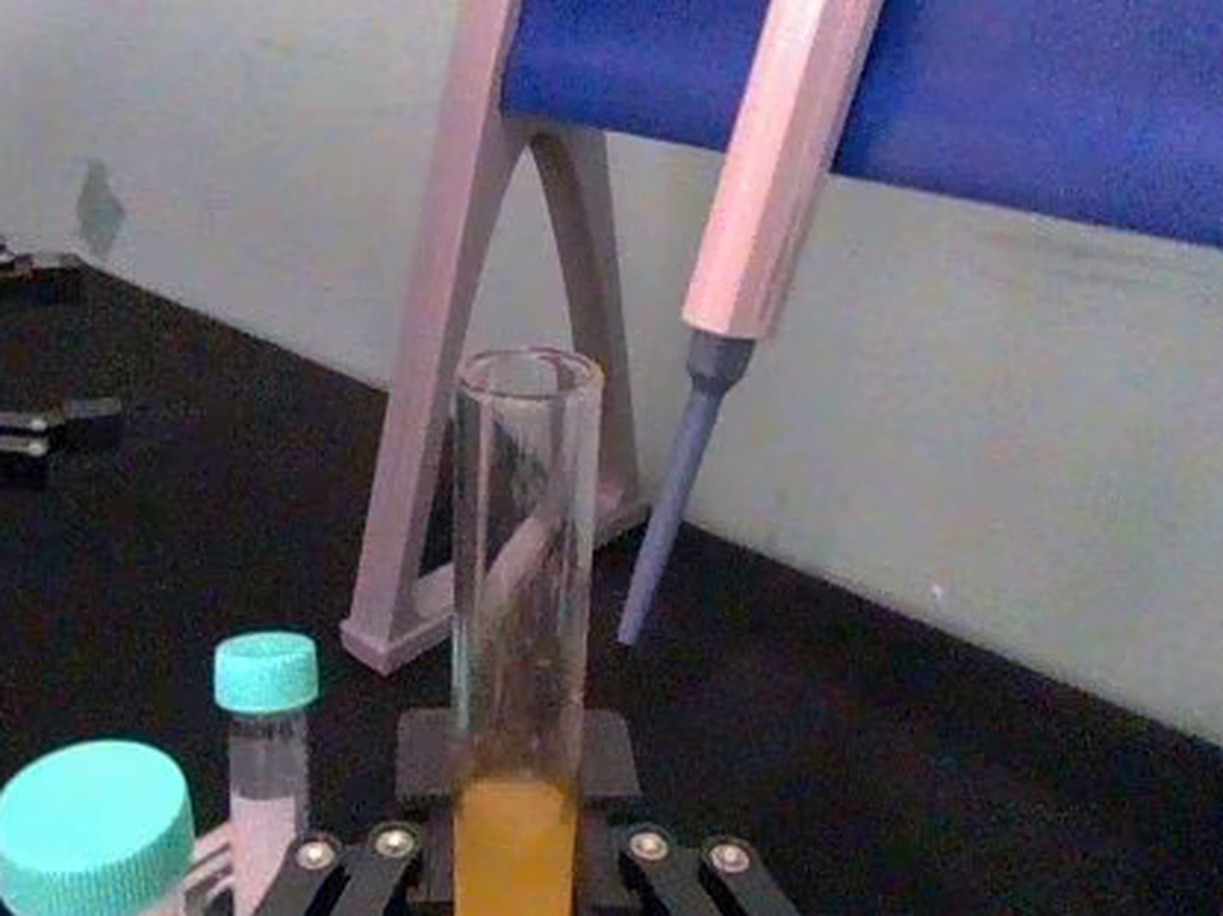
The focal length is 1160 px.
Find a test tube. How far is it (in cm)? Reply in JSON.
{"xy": [546, 428], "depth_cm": 12.1}
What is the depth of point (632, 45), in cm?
35.2
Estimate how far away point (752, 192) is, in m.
0.293
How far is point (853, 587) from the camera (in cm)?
49.3
